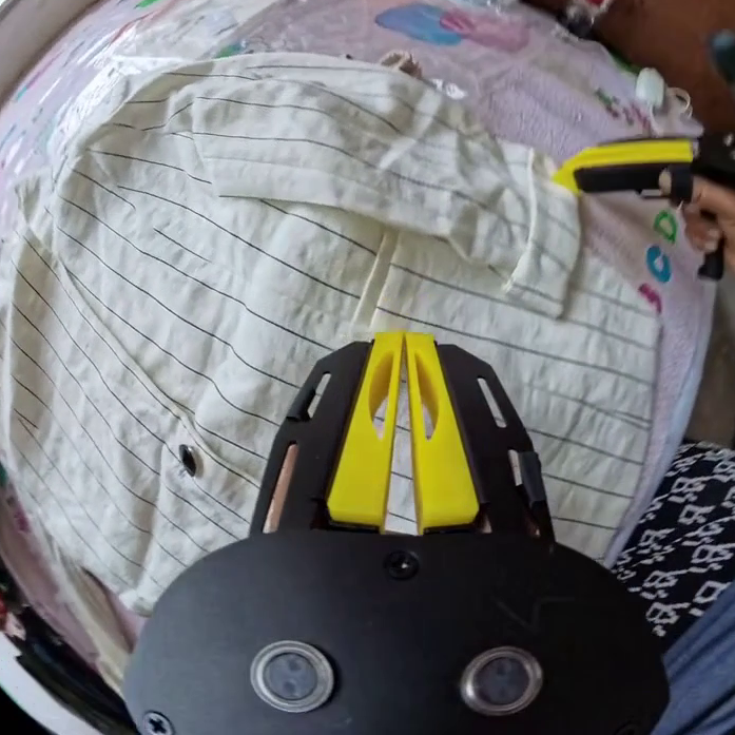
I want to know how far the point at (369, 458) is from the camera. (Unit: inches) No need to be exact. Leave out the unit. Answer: 3
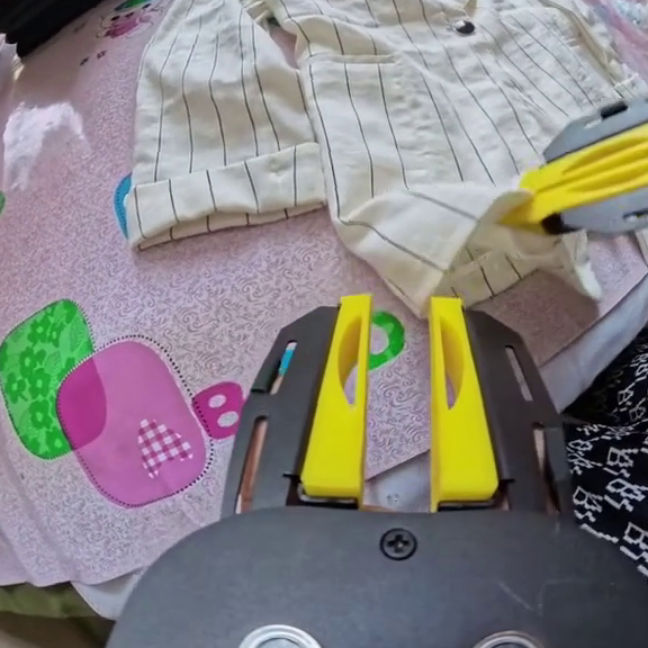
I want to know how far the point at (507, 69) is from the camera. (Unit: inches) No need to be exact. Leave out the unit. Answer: 9
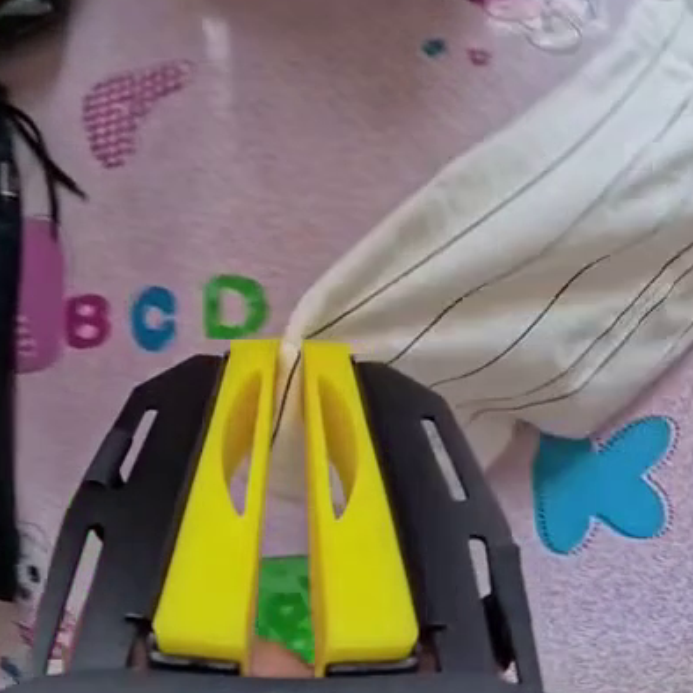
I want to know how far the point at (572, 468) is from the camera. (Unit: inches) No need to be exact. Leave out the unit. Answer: 11
